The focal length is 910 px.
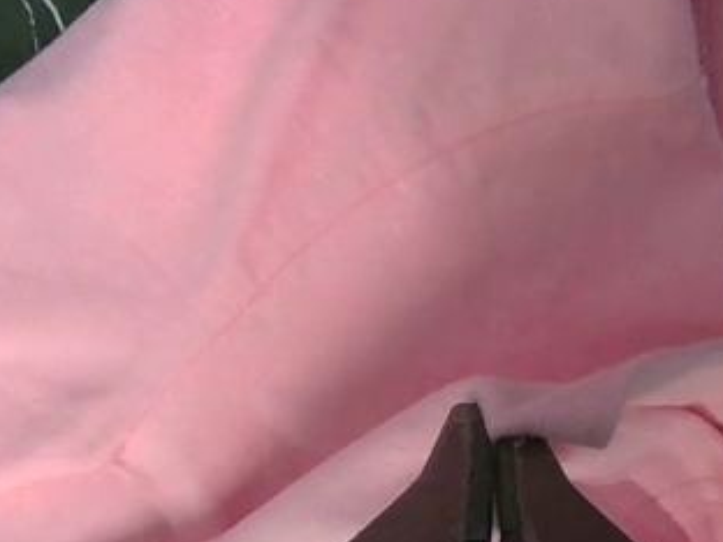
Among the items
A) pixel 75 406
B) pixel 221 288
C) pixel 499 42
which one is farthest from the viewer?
pixel 75 406

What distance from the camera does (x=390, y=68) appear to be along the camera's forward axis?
191 mm

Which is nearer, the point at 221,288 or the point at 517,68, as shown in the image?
the point at 517,68

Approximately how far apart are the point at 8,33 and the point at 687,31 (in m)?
0.161

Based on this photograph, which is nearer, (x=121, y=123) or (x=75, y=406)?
(x=121, y=123)

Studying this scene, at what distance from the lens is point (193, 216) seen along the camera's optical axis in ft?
0.753

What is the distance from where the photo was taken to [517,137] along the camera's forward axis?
0.187 meters

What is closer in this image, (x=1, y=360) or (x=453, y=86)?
(x=453, y=86)

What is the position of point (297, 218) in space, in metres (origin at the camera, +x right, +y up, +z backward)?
(-0.014, 0.012, -0.217)

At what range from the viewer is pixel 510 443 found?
0.121 metres

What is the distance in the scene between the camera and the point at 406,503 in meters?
0.100

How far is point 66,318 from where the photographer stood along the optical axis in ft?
0.859

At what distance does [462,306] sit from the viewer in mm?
211

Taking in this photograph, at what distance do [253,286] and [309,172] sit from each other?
3.7cm

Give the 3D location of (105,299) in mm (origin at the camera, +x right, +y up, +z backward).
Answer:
(-67, -8, -254)

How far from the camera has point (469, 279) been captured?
207 mm

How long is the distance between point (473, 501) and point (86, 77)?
161 mm

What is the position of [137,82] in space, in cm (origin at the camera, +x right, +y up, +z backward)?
(-5.0, 4.3, -21.8)

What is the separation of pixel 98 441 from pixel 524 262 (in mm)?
147

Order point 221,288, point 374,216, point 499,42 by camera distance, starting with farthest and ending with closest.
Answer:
1. point 221,288
2. point 374,216
3. point 499,42

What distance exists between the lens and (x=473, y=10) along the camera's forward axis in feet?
0.585
